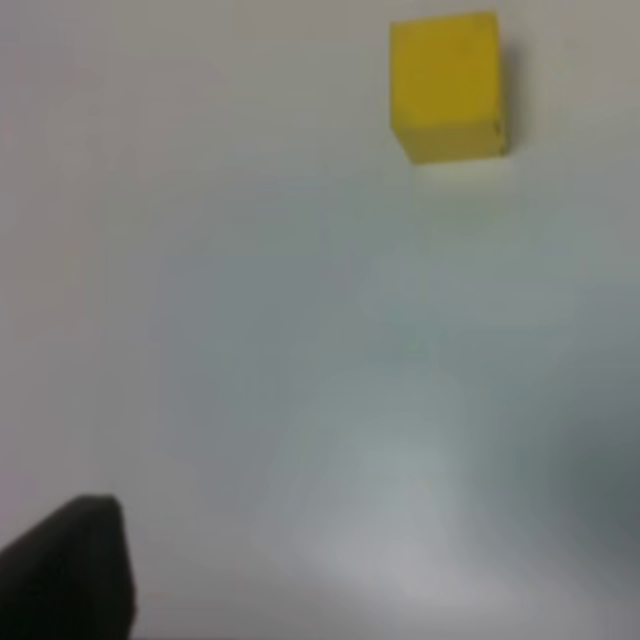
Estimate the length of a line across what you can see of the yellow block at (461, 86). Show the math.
Real size ≈ 3.9 cm
Edge pixels: (390, 92), (502, 84)
Size in pixels = √((502 − 390)² + (92 − 84)²) = 112 px
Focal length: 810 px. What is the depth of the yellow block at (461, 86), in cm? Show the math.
Distance = focal length × real size / size in pixels = 810 × 3.9 / 112 = 28.2 cm
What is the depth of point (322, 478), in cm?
30.9
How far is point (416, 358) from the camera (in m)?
0.313
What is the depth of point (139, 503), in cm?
31.9
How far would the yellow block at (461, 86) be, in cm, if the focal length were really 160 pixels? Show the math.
Distance = focal length × real size / size in pixels = 160 × 3.9 / 112 = 5.6 cm
